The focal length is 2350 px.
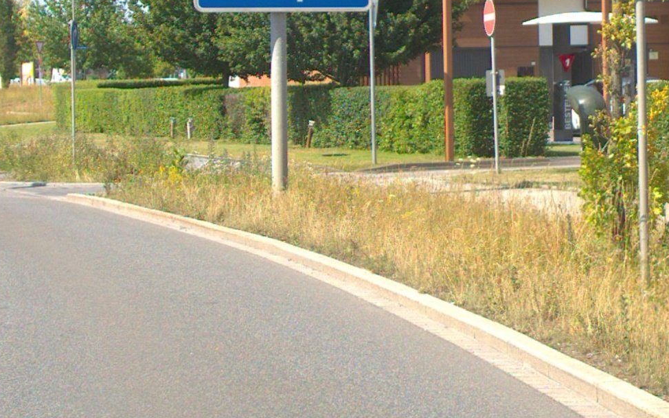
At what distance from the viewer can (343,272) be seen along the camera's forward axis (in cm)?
2067

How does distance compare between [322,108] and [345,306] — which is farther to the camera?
[322,108]

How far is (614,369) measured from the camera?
40.9 feet

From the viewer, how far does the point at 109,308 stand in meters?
17.3

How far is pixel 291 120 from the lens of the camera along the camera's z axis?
58.7m

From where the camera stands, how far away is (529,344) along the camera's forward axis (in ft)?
45.1

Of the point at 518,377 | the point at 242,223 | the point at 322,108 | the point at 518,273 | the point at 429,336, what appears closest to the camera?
the point at 518,377

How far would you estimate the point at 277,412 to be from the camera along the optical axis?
11.5m

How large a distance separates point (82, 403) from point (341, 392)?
1.35m

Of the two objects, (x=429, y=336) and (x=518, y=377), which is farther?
(x=429, y=336)

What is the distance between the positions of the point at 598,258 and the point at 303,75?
3744 cm

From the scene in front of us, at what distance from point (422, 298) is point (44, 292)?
10.7 feet

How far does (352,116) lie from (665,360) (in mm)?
41113

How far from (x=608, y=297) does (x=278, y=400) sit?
2747mm

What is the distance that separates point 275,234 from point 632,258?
30.2 feet

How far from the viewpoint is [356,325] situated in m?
15.8

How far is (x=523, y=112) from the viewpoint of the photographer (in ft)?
150

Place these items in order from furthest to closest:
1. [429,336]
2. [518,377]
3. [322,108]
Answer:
[322,108], [429,336], [518,377]

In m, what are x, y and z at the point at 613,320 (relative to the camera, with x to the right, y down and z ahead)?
(1.55, 0.62, 13.06)

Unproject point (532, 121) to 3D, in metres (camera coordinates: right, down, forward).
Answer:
(3.85, -1.67, 45.64)

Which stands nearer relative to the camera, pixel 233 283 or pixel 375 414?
pixel 375 414

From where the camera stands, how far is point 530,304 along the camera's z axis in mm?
15555

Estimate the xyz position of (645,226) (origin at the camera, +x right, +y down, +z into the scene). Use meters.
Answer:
(2.26, 0.13, 17.10)
